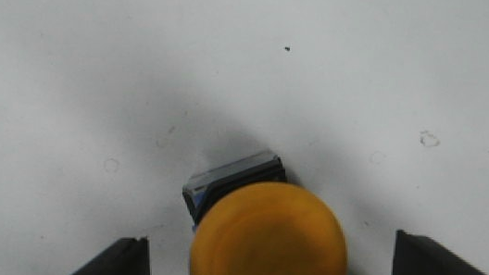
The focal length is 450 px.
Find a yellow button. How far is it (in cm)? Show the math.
Location: (269, 250)
Edges: (191, 261), (345, 261)
Size in pixels = 345 - 191 = 154 px
Physical size: about 3.8 cm
Distance = focal length * physical size / size in pixels = 450 * 3.8 / 154 = 11.1 cm
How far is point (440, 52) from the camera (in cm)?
18.7
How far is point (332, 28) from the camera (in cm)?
17.9
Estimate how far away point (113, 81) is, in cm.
16.9
